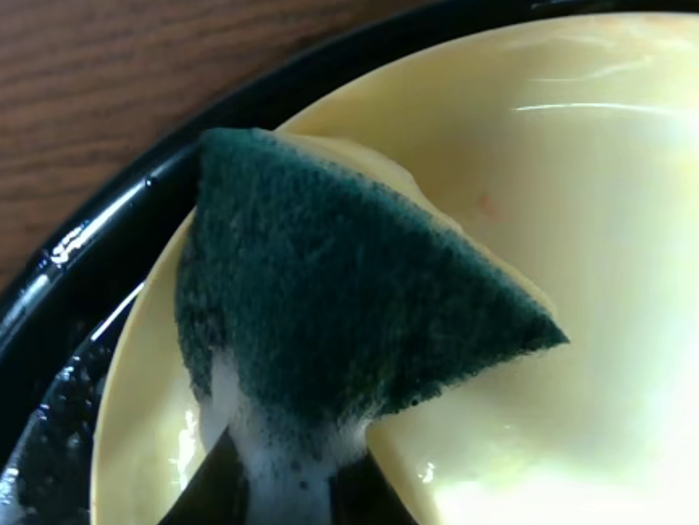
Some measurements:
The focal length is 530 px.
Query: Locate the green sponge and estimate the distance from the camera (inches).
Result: (x=351, y=294), 3.2 inches
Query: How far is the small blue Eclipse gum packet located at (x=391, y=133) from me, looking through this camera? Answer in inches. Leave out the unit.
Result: no small blue Eclipse gum packet in this image
